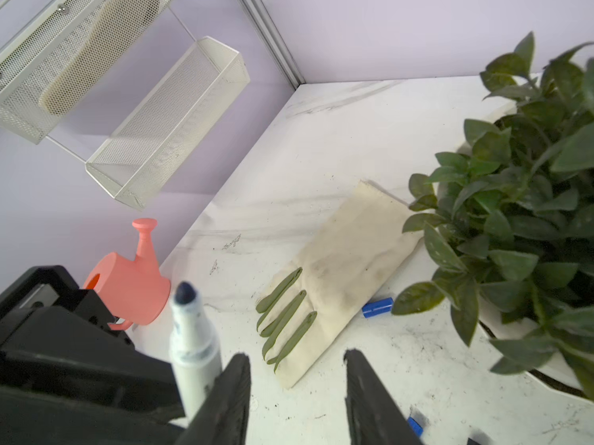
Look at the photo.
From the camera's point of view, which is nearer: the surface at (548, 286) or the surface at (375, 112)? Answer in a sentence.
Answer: Comparing how far the surface at (548, 286) and the surface at (375, 112) are from the camera, the nearer is the surface at (548, 286).
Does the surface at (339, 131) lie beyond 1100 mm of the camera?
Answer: no
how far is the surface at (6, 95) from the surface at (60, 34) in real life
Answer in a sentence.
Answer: A string stretched from the surface at (60, 34) to the surface at (6, 95) would measure 97 mm.
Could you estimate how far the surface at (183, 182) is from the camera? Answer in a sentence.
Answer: The depth of the surface at (183, 182) is 635 mm.
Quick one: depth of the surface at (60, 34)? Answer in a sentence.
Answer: The surface at (60, 34) sits 326 mm from the camera.
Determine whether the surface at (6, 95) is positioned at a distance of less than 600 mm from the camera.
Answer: yes
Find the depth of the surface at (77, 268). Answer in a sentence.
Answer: In camera coordinates, the surface at (77, 268) has a depth of 553 mm.
